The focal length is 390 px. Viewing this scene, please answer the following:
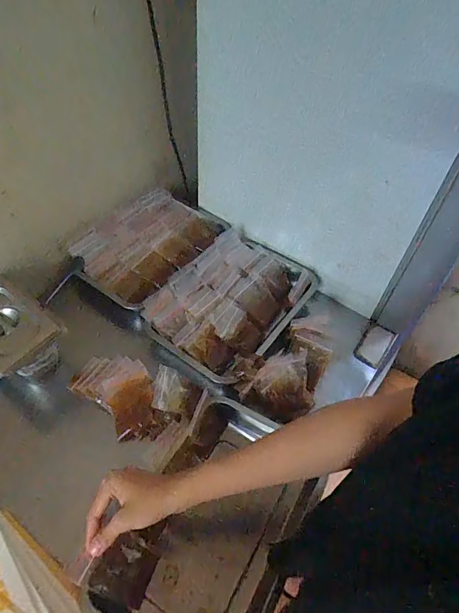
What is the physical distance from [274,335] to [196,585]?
0.377 metres

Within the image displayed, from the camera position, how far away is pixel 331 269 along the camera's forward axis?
2.514ft

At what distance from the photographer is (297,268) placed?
79.7 centimetres

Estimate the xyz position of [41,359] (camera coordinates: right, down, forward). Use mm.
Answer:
(-300, 85, 631)

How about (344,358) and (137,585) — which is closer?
(137,585)

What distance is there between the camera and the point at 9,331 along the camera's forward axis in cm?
60.7

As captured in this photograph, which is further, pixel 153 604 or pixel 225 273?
pixel 225 273

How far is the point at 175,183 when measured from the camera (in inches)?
36.17

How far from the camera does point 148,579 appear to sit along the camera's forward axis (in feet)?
1.617

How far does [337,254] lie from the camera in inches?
28.90

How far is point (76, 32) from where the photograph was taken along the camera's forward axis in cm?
64.1

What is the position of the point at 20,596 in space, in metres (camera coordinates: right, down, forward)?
(-0.226, 0.313, 0.426)

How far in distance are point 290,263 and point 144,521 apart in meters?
0.536

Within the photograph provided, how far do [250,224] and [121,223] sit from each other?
0.904 ft

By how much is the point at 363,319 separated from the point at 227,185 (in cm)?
37.6

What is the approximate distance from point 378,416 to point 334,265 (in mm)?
399

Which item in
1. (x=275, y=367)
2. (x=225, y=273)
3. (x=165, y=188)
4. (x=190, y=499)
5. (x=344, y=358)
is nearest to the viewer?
(x=190, y=499)

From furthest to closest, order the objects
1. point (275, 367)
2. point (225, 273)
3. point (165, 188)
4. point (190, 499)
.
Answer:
point (165, 188) > point (225, 273) > point (275, 367) > point (190, 499)

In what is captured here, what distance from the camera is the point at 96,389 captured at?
626 millimetres

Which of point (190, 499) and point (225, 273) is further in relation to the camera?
point (225, 273)

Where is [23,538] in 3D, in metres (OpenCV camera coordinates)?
(-0.252, 0.284, 0.483)

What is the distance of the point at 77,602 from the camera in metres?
0.442

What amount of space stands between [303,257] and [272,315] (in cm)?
14.0
